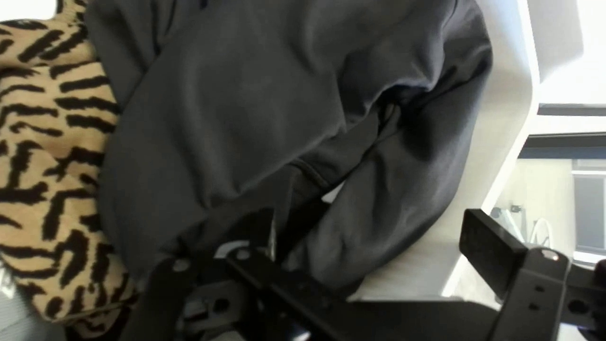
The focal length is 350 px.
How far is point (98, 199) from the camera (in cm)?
13.8
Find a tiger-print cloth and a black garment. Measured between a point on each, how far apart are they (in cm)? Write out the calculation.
Tiger-print cloth: at (59, 112), depth ≈ 13.4 cm
Black garment: at (287, 96), depth ≈ 14.9 cm
Gap in the image plane ≈ 8.7 cm
Depth gap = 14.9 − 13.4 = 1.5 cm
Distance = √(gap in the image plane² + depth gap²) = √(8.7² + 1.5²) = 8.8 cm
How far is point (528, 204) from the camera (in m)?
2.670
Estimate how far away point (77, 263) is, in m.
0.135
